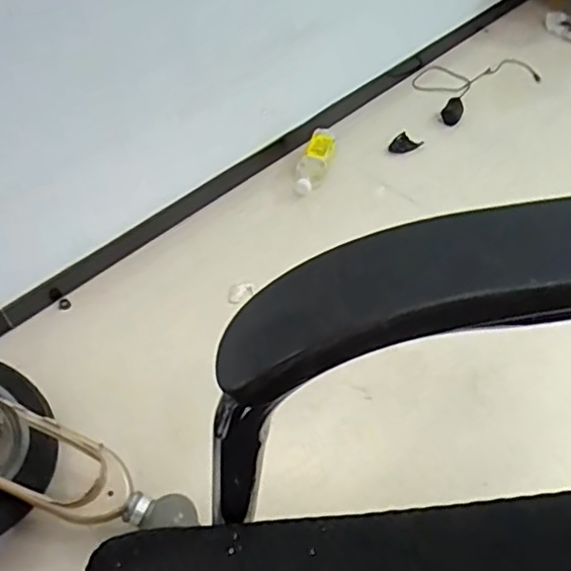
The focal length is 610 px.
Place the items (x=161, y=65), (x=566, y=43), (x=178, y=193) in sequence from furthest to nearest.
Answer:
(x=566, y=43), (x=178, y=193), (x=161, y=65)

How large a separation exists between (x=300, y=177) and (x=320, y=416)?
20.82 inches

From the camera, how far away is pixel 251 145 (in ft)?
4.01

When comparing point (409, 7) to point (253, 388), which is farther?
point (409, 7)

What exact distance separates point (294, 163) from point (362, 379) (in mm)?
558

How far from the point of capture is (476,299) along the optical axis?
0.685ft

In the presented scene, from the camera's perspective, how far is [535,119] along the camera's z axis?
1397 mm

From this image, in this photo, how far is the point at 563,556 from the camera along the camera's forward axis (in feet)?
1.12

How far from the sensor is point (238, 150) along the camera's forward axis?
47.40 inches

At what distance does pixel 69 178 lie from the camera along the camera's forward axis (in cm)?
94.5

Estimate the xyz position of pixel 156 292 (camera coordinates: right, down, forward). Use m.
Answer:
(-0.225, 0.011, 1.067)

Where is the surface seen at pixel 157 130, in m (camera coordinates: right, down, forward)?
(-0.203, -0.247, 0.972)

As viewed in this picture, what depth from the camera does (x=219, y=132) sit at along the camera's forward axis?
112.5 centimetres

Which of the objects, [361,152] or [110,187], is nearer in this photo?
[110,187]

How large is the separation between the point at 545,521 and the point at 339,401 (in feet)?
1.81

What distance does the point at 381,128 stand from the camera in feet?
4.29

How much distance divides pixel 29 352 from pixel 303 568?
29.49 inches

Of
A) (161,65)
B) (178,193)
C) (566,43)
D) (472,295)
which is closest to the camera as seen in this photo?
(472,295)

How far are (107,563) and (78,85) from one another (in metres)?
0.55

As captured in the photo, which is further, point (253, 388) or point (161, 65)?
point (161, 65)

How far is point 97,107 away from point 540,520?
70.1cm

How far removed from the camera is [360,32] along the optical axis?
4.130 feet

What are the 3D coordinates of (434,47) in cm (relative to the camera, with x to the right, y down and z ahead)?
(35.7, -57.0, 146.2)
